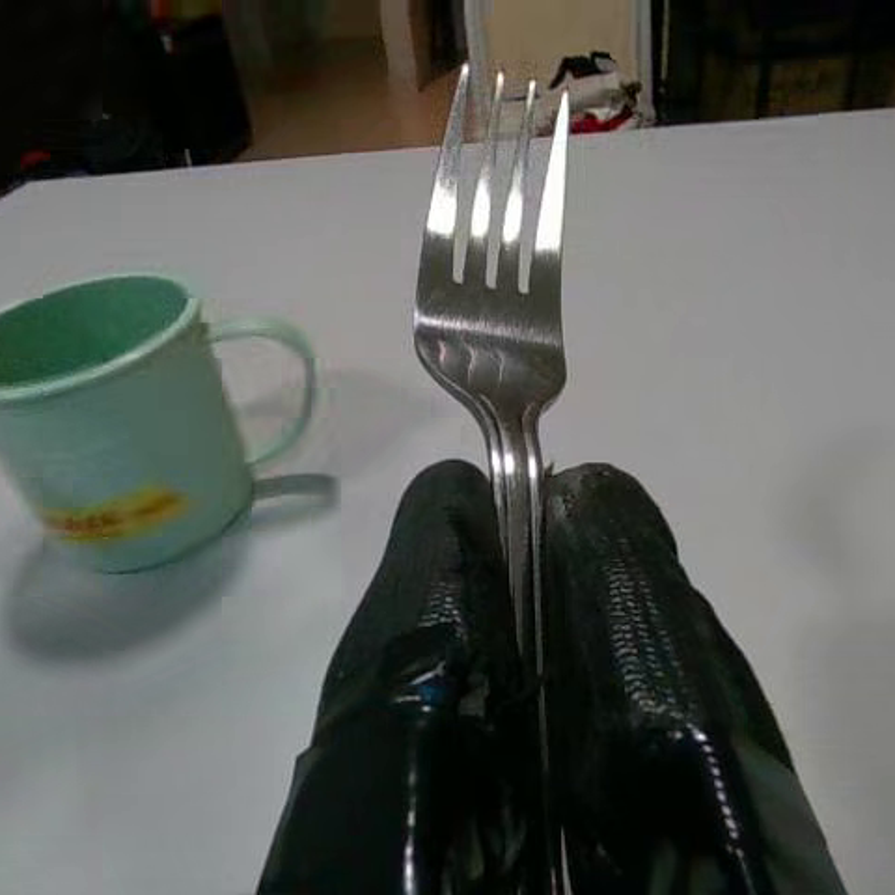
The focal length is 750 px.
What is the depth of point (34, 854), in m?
0.187
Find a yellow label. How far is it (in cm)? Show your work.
Location: (122, 517)
Edge pixels: (52, 531), (185, 502)
Size in the image = sqrt((185 - 52)^2 + (531 - 502)^2) = 136 px
True size: about 4.3 cm
Distance from the camera = focal length * true size / size in the image = 750 * 4.3 / 136 = 23.7 cm
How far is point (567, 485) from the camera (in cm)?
9.1
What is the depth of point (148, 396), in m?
0.234
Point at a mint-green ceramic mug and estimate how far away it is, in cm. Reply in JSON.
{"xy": [90, 383], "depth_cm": 21.9}
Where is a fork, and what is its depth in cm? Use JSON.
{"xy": [487, 321], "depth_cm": 12.7}
